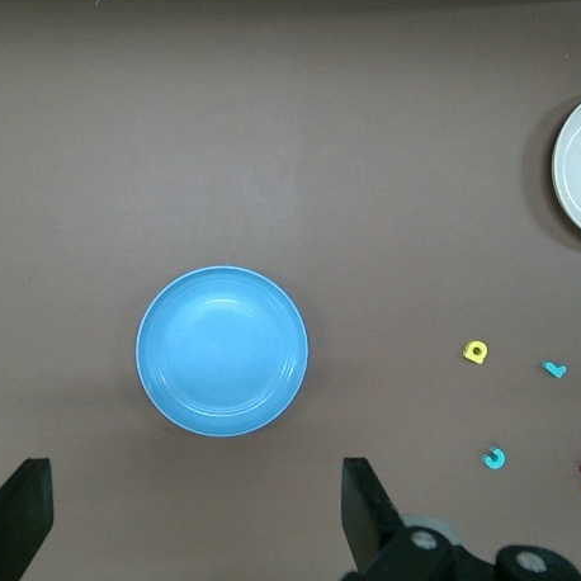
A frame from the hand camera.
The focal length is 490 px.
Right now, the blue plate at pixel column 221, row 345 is 41.8cm from the gripper tips.
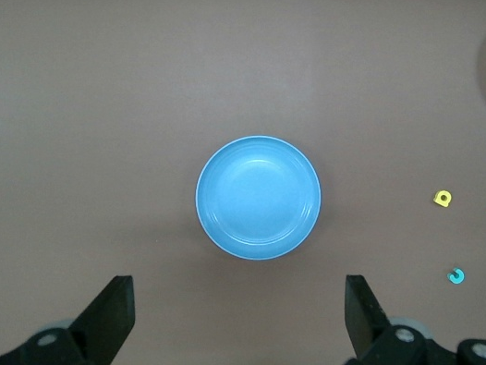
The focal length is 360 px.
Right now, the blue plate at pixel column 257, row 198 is 41.9cm from the gripper tips.
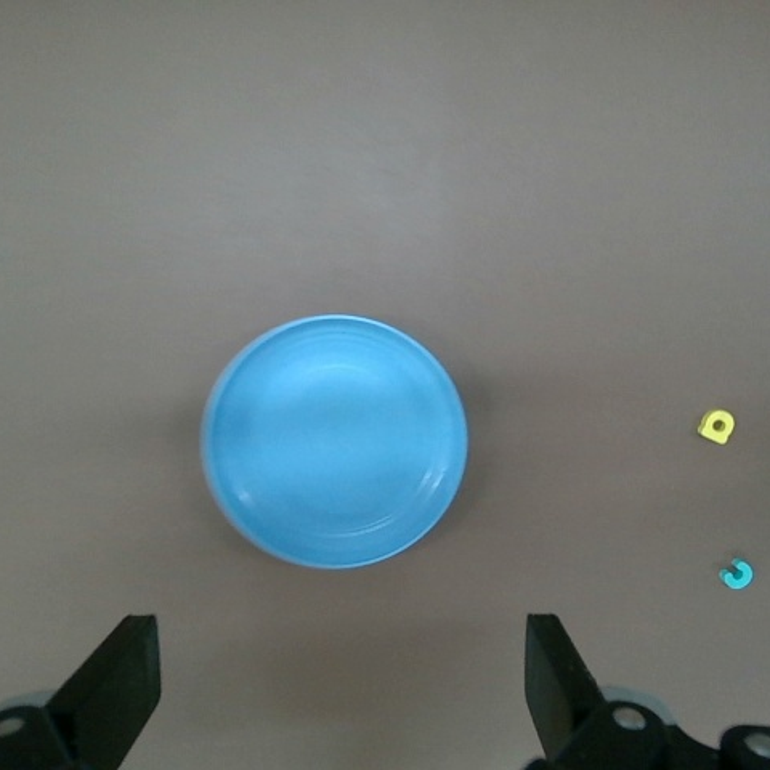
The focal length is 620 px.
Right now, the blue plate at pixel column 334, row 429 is 32.5cm from the gripper tips.
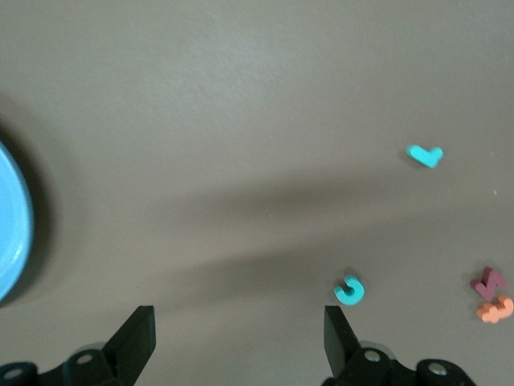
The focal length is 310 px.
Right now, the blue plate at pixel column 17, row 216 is 20.8cm from the gripper tips.
